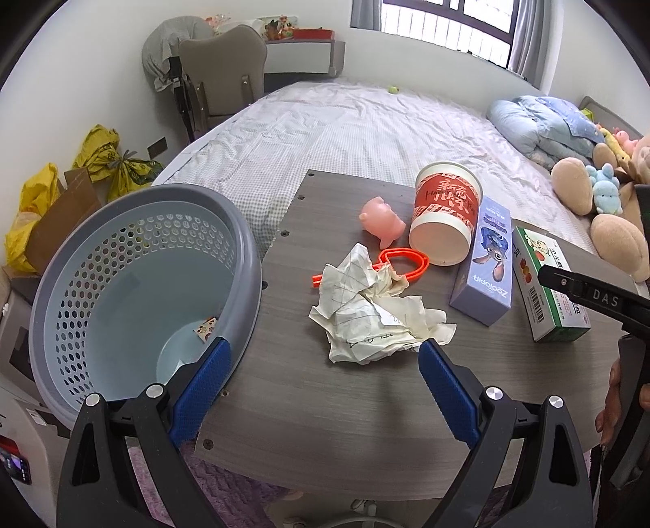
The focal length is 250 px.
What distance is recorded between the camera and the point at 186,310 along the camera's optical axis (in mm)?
372

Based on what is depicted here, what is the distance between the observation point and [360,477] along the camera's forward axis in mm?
110

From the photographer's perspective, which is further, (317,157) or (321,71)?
(321,71)

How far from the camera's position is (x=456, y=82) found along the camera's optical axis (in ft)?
3.611

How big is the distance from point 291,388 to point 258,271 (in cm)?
8.7

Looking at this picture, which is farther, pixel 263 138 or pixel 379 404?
pixel 263 138

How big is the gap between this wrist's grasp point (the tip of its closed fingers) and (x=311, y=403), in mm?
49

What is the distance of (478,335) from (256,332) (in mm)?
173

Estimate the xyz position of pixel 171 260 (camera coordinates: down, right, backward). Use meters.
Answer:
(-0.016, -0.211, -0.296)

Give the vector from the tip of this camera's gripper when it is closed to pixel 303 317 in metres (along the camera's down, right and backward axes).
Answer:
(-0.003, -0.015, -0.046)

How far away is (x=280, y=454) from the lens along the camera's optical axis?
0.118 metres

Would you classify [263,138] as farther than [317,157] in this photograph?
Yes

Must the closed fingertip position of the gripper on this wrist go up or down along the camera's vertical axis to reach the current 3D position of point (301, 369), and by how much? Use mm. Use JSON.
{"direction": "down", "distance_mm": 29}

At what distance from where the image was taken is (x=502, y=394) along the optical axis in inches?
2.47

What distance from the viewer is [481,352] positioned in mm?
161

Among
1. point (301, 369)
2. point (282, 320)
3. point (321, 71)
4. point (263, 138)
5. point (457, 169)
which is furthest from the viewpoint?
point (321, 71)

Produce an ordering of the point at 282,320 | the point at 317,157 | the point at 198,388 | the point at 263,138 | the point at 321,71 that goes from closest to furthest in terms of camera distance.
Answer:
1. the point at 198,388
2. the point at 282,320
3. the point at 317,157
4. the point at 263,138
5. the point at 321,71

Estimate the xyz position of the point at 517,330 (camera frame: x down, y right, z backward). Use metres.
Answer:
(0.053, 0.174, -0.172)

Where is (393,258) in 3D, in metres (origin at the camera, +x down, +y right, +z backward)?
(-0.012, 0.059, -0.211)

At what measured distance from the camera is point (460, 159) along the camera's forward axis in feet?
1.888

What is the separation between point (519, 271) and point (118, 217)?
1.518 feet

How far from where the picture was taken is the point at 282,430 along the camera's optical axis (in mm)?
128

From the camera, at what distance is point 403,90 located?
1.152 m

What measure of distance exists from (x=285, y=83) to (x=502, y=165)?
3.921ft

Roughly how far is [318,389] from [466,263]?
0.153 metres

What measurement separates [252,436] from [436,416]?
11.8cm

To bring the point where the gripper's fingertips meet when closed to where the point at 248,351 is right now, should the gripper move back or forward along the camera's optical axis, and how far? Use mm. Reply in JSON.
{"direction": "forward", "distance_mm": 28}
